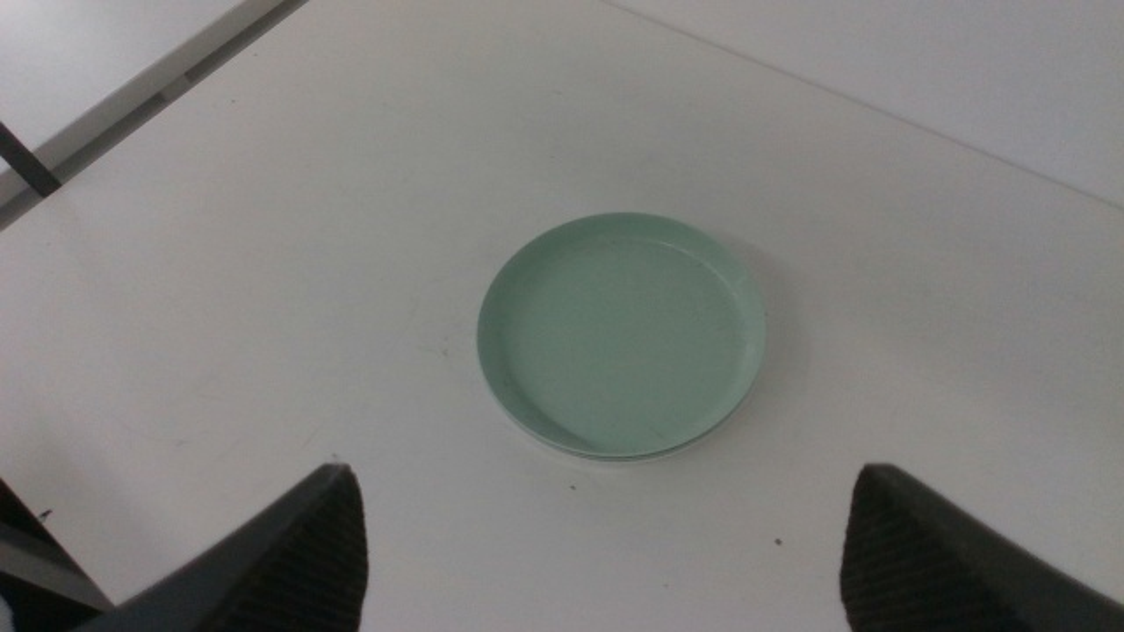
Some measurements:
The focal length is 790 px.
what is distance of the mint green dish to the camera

~21.1 in.

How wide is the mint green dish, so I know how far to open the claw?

~7.3 in.

